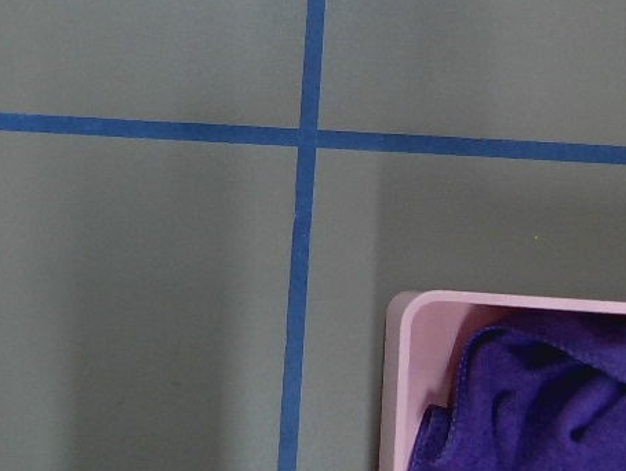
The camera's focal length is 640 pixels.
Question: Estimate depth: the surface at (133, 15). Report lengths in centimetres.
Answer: The depth is 34.8 cm.

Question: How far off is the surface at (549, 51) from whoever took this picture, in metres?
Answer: Depth: 0.353 m.

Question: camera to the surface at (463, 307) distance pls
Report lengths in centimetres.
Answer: Roughly 34.9 cm.

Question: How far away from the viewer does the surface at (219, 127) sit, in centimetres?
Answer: Close to 35.0 cm.

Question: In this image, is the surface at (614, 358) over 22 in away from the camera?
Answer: no

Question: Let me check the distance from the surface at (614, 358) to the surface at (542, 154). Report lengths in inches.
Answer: I'd say 4.5 in.

